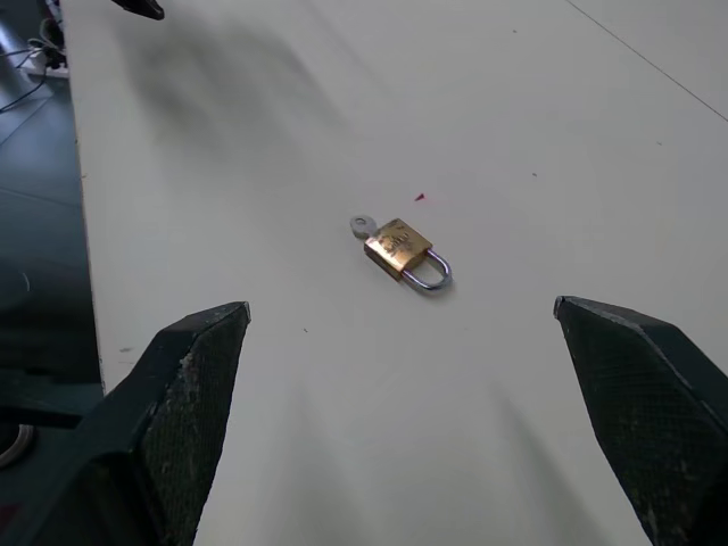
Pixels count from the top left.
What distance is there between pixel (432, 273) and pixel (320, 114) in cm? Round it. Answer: about 14 centimeters
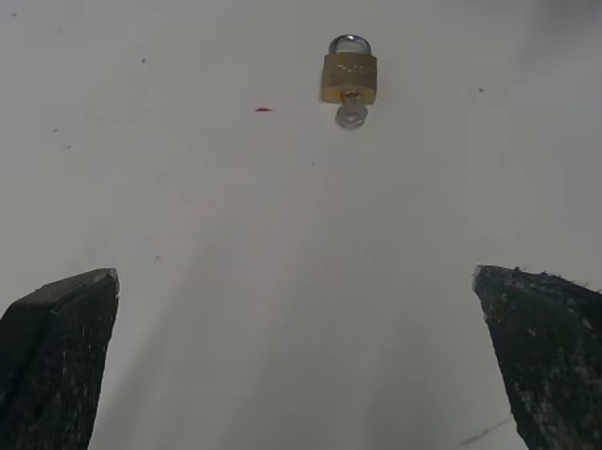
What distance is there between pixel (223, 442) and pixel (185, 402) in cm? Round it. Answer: about 2 centimeters
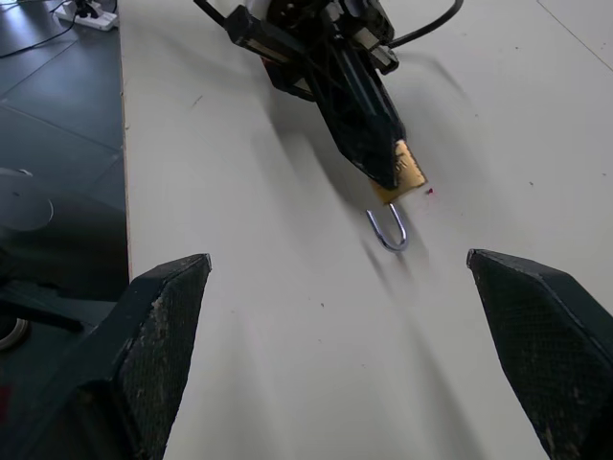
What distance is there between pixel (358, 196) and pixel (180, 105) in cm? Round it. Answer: about 13 centimeters
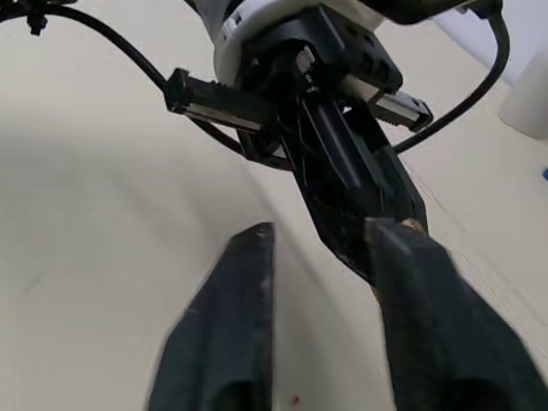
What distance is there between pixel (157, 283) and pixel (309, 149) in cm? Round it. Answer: about 15 centimeters
